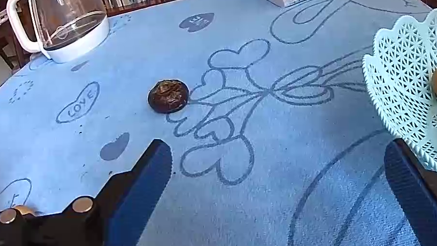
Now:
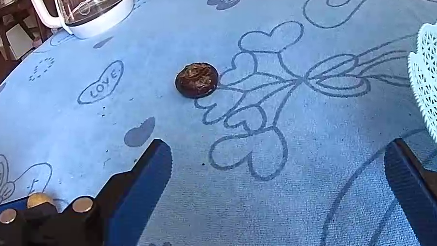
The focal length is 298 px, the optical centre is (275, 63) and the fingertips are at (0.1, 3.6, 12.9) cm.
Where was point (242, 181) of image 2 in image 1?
[211, 187]
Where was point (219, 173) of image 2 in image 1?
[189, 181]
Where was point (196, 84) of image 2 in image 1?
[167, 99]
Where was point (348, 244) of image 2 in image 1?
[316, 240]
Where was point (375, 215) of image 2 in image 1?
[341, 211]
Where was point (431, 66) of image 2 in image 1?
[390, 68]
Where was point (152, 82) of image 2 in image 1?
[127, 101]
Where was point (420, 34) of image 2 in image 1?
[376, 38]
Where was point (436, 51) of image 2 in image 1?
[395, 54]
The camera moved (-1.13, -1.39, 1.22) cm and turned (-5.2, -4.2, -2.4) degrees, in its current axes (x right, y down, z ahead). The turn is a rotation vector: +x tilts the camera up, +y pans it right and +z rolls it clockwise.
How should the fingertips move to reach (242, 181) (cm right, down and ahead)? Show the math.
Match in image 1: (211, 187)
Lens distortion: large, but it has little effect on this depth
With the camera's turn undone = (211, 187) rotated by (5.2, 4.2, 2.4) degrees = (231, 153)
Shift in y = 153 − 181 = -28 px
Pixels from centre = 153 − 63 = 90 px
Depth = (focal length × move down − pixels from centre × move ahead) ÷ shift = (298 × (-1.39) − 90 × 1.22) ÷ (-28) = (-414.22 − 109.8) ÷ (-28) = -524.02 ÷ (-28) = 18.7 cm
Right of the camera ≈ -2.2 cm
Down from the camera ≈ 7.9 cm
Offset = (right, down, depth) − fingertips = (-2.2, 7.9, 18.7) − (0.1, 3.6, 12.9) = (-2.3, 4.3, 5.8) cm
Would closing now pinch that exact spot? no
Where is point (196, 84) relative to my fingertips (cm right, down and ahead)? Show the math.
Match in image 1: (167, 99)
Lens distortion: too large to triangulate
Depth ≈ 27.4 cm
Right of the camera ≈ -7.5 cm
Down from the camera ≈ 2.0 cm
Offset = (right, down, depth) − fingertips = (-7.5, 2.0, 27.4) − (0.1, 3.6, 12.9) = (-7.6, -1.6, 14.5) cm
Would closing now pinch that exact spot? no
